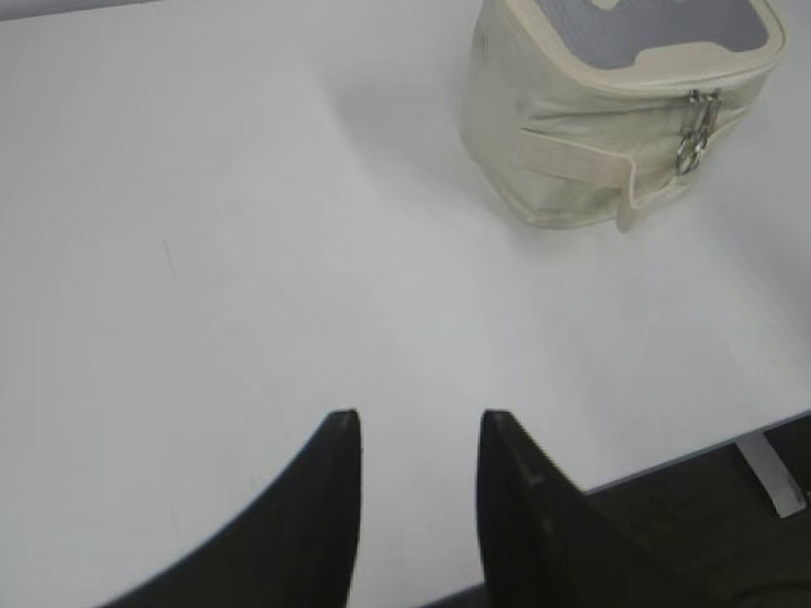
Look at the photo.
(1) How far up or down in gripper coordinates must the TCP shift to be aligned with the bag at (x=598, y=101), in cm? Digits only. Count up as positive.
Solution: +4.5
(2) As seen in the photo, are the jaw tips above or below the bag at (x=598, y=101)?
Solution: below
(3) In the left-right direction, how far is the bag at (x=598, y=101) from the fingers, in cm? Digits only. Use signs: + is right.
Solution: +10.4
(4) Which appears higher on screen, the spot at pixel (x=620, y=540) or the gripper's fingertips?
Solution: the gripper's fingertips
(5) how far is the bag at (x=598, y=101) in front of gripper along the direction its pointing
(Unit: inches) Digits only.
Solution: 10.5
